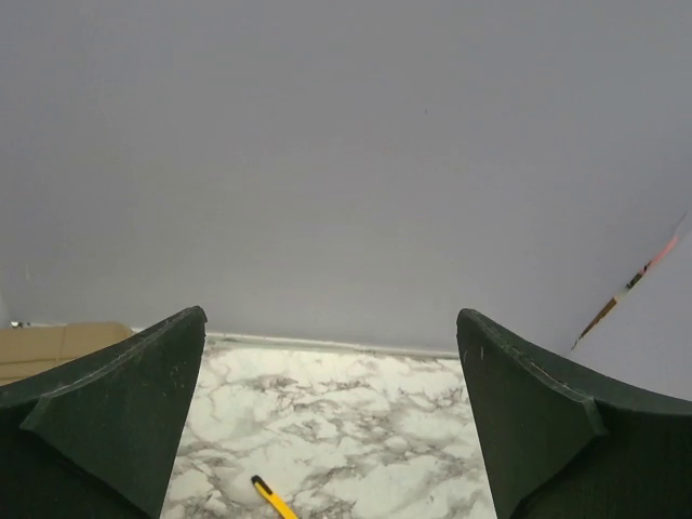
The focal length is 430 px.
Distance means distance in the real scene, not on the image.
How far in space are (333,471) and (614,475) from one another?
0.687m

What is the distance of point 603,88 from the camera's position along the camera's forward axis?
0.608 metres

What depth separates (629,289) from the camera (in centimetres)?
94.2

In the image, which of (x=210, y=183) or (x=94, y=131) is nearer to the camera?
(x=94, y=131)

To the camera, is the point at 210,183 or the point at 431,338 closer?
the point at 210,183

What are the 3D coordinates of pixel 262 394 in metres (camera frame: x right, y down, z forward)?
(-0.153, 0.227, 0.741)

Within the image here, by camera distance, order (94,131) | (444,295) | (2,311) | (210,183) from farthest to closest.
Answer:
(444,295)
(2,311)
(210,183)
(94,131)

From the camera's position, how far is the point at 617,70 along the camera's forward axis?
1.945 feet

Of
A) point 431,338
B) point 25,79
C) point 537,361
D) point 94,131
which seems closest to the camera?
point 537,361

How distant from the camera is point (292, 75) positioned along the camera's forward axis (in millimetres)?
525

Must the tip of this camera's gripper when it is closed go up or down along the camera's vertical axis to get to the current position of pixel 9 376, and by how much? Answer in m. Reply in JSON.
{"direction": "down", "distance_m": 0.094}

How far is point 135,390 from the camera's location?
100mm

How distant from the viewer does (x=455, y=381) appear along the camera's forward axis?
907 millimetres

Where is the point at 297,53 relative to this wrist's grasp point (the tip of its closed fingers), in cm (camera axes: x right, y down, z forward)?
(-5.6, -27.4, 36.0)

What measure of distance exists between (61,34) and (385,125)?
39.2cm

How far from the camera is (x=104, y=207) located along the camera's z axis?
0.602m

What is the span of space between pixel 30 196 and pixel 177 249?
20.3 centimetres

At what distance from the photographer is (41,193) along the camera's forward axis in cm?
57.2

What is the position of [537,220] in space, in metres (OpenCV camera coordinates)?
(0.340, -0.081, 0.762)

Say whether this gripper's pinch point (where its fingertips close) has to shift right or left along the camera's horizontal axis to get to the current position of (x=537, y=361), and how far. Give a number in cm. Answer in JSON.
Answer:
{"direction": "right", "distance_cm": 4.9}

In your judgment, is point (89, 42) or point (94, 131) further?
point (94, 131)

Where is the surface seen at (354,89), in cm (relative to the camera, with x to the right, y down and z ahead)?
(0.6, -22.8, 55.0)

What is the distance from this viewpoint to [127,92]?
50.5 cm

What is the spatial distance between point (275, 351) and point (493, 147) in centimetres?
53.1

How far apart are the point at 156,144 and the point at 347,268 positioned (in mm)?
367

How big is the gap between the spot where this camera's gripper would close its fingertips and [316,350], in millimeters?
721

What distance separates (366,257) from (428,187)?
0.547 feet
